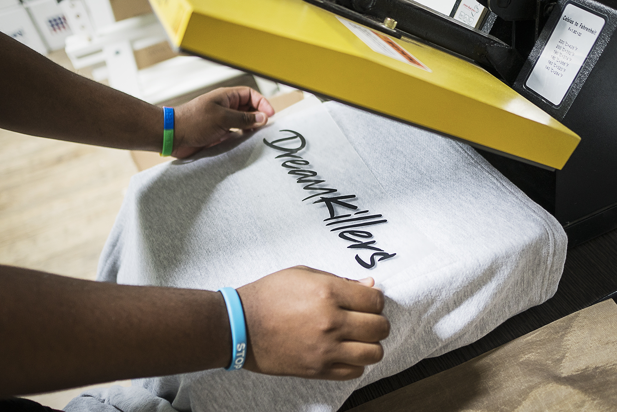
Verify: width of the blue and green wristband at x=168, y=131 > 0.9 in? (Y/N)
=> N
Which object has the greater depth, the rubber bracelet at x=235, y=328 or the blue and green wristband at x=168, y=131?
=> The blue and green wristband
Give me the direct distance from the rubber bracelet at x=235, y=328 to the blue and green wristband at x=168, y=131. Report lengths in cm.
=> 29.8 cm
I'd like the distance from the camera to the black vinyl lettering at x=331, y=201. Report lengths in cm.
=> 58.2 cm
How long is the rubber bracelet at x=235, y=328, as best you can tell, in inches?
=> 2.6 in
